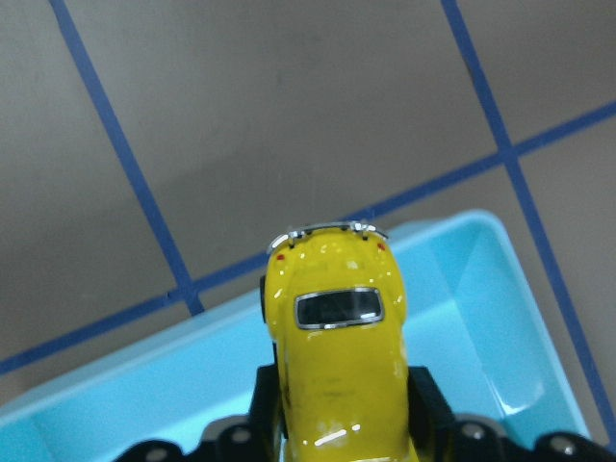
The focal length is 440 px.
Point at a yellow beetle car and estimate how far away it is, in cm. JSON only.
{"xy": [332, 291], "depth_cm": 14.3}
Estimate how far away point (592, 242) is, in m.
0.31
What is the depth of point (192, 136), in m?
0.30
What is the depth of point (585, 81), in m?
0.30
